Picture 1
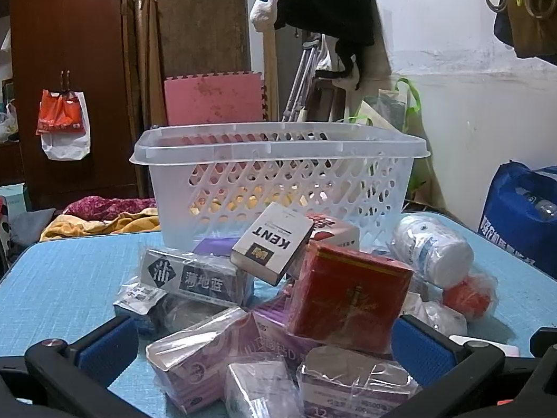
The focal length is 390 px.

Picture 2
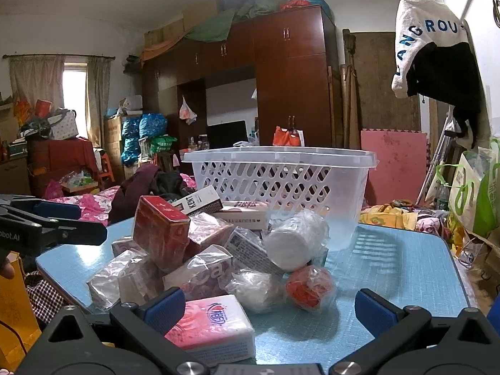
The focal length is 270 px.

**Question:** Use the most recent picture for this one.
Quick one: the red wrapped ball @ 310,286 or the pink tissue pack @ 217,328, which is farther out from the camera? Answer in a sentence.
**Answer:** The red wrapped ball is further.

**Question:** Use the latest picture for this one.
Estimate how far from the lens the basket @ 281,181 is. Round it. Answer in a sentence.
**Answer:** I'd estimate 34 centimeters.

